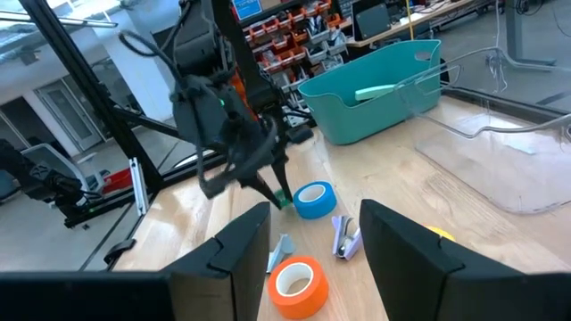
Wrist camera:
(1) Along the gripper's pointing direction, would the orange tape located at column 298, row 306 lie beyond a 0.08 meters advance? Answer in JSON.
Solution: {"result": true}
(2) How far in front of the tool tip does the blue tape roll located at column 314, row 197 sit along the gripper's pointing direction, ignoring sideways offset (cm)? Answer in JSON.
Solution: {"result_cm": 30.8}
